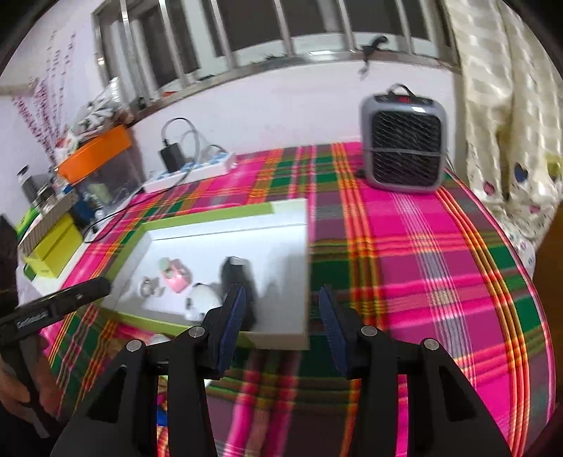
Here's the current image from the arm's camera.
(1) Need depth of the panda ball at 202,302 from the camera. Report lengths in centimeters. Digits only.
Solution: 16.1
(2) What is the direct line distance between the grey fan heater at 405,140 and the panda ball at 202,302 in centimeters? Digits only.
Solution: 27.7
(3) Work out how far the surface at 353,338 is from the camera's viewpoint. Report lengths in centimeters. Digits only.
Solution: 7.3
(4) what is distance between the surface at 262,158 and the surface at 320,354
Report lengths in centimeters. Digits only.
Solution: 42.0
